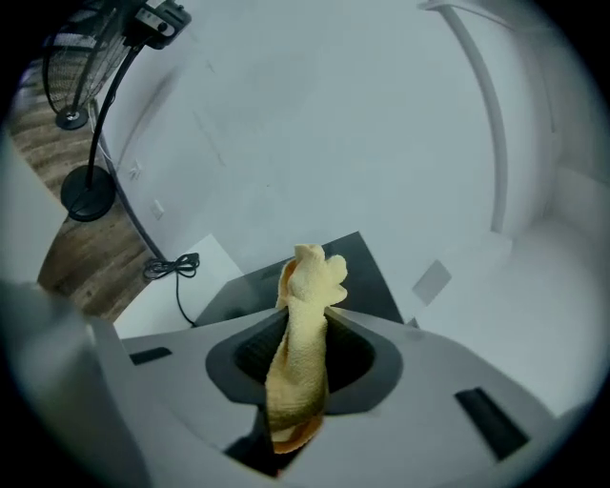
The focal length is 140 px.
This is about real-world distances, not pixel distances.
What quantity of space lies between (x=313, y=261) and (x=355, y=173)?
1.595ft

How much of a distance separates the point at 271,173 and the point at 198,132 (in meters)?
0.360

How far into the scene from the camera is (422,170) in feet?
1.465

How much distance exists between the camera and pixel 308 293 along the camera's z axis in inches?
3.85

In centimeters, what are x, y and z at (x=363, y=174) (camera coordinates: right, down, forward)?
(21.1, -23.7, 48.5)

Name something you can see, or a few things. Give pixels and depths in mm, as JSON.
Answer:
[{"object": "soft yellow cloth", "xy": [310, 275], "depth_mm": 104}]

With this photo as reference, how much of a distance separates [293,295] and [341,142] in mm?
522

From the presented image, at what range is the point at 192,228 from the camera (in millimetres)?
619

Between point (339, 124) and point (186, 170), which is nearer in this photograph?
point (339, 124)

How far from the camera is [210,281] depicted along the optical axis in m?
0.425

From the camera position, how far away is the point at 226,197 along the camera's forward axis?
54.2 cm

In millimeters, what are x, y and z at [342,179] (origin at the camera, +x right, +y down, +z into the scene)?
(134, -219, 499)

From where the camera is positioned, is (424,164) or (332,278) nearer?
(332,278)

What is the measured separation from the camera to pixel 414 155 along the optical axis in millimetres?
427

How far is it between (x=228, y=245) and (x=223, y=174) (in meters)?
0.328

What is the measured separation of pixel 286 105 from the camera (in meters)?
0.383

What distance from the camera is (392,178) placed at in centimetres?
48.0
